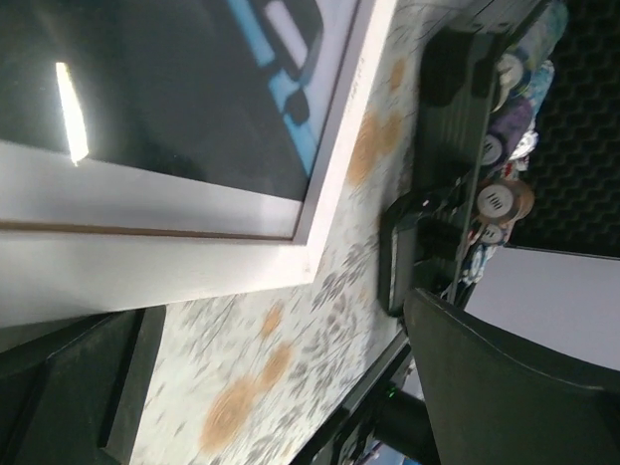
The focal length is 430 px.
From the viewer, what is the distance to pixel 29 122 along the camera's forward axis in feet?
0.323

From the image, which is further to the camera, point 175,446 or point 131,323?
point 175,446

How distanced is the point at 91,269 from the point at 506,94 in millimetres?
289

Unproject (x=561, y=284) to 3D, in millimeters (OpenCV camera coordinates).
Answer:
(377, 78, 656)

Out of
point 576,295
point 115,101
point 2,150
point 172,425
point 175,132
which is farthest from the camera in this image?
point 576,295

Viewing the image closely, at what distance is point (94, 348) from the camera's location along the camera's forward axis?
95 millimetres

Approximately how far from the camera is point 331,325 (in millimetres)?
312

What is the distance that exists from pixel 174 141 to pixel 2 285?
0.064 meters

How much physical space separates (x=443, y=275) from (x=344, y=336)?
0.116 metres

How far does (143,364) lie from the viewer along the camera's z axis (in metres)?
0.126

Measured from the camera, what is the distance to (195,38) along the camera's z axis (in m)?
0.132

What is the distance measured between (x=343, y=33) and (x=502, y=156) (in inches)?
7.74

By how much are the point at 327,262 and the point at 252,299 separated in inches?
3.00

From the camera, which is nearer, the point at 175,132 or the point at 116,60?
the point at 116,60

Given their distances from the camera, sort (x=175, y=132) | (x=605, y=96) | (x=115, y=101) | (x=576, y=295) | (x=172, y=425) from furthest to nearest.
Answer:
1. (x=576, y=295)
2. (x=605, y=96)
3. (x=172, y=425)
4. (x=175, y=132)
5. (x=115, y=101)

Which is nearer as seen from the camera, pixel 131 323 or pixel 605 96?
pixel 131 323

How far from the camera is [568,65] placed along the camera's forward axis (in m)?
0.452

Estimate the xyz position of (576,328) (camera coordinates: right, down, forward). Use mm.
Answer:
(405, 146, 664)

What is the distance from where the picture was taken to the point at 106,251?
11.9 cm

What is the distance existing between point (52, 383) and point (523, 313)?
2.437 feet

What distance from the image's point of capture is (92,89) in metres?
0.109

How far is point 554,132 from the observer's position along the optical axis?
49.6cm

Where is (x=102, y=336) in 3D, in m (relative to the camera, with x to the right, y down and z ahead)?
(-0.050, 0.025, 0.100)
